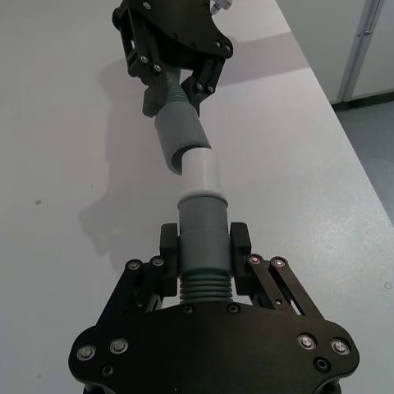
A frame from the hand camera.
Q: Based on this photo, what's the distance between the spot at pixel (232, 305) and the socket seen at (181, 140)?
A. 217 mm B. 100 mm
A: B
Q: ok so the spot at pixel (253, 265) and the socket seen at (181, 140), which one is further away from the camera in this shot
A. the spot at pixel (253, 265) B. the socket seen at (181, 140)
A: B
Q: Which is further off, the spot at pixel (356, 198) or the spot at pixel (380, 382)?
A. the spot at pixel (356, 198) B. the spot at pixel (380, 382)
A: A
Q: I want the one farther from the camera, the spot at pixel (67, 109) or the spot at pixel (34, 326).
A. the spot at pixel (34, 326) B. the spot at pixel (67, 109)
A: B
Q: Distance, the spot at pixel (356, 198) to the spot at pixel (34, 326)?
A. 142 mm B. 278 mm
A: B
